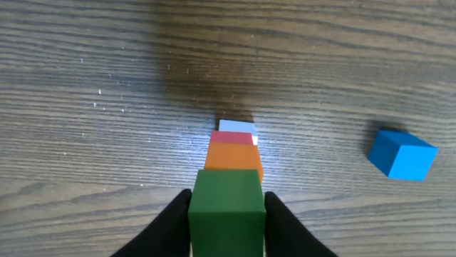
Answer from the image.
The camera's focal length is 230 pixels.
**Question:** Measure how far the blue cube located at (401, 152) is from the gripper's fingertips. Roughly is fine.
**Answer:** Distance is 129 mm.

**Question:** Find the gripper displacement, left-right and up-down in the camera view, that aligns it with the green cube located at (226, 198). Roughly is fine.
**Answer:** You'd go 0 mm left and 12 mm up.

